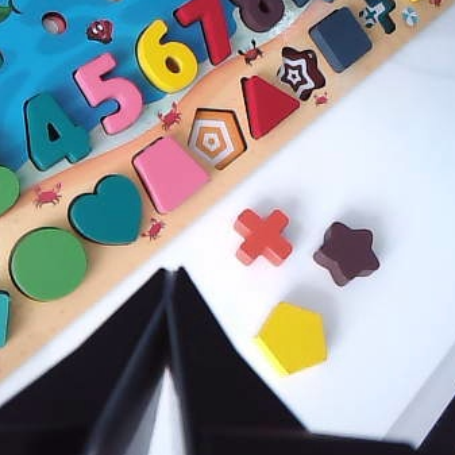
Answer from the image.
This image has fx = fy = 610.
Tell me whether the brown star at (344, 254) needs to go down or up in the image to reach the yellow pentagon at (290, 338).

Down

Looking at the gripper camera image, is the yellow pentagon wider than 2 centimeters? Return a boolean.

True

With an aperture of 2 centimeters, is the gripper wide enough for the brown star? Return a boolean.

False

